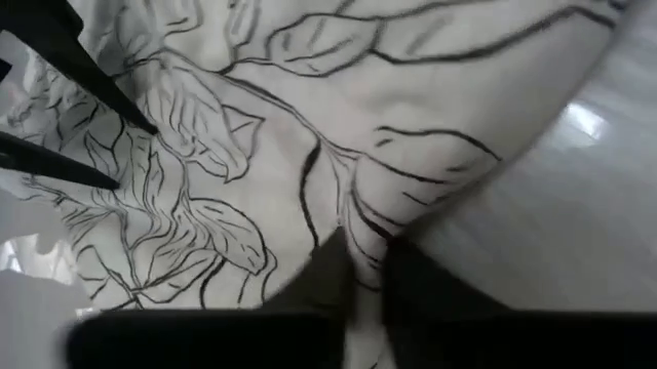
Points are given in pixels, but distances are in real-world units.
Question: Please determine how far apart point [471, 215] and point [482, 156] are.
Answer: 1.6 cm

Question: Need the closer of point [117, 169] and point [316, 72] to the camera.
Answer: point [316, 72]

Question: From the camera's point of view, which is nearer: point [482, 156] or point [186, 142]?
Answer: point [482, 156]

